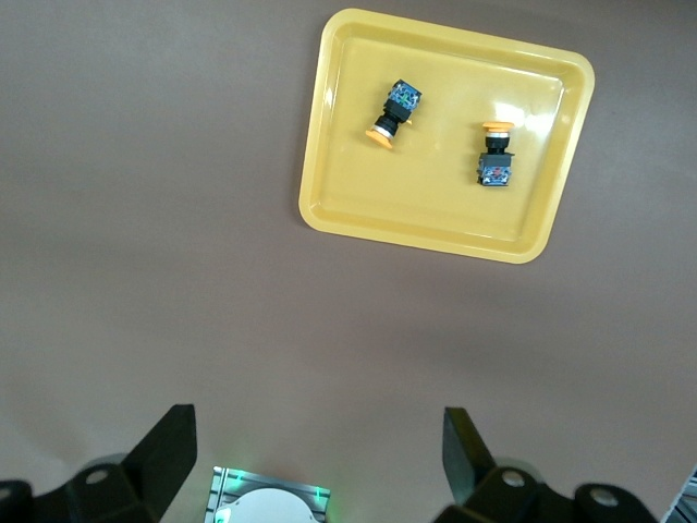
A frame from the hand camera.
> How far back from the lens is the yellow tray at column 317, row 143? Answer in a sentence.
The yellow tray at column 317, row 143 has a depth from the camera of 52.8 cm.
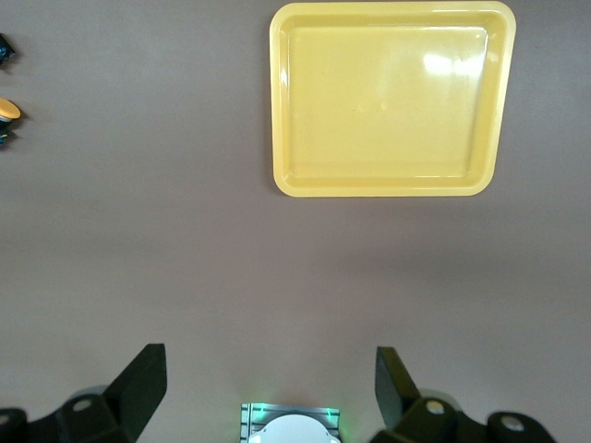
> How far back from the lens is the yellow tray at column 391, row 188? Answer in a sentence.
The yellow tray at column 391, row 188 has a depth from the camera of 55.3 cm.
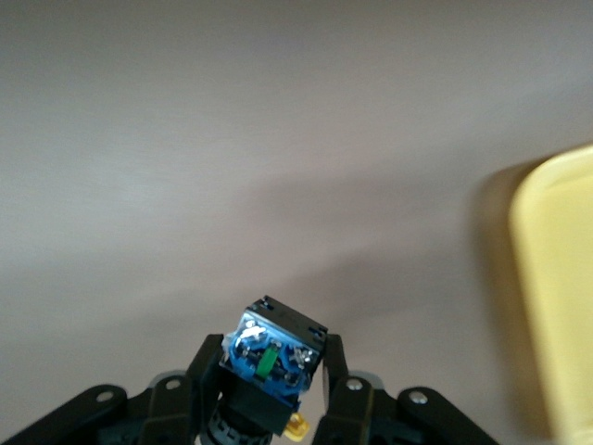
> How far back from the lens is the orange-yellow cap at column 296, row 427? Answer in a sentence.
The orange-yellow cap at column 296, row 427 has a depth from the camera of 13.8 cm.
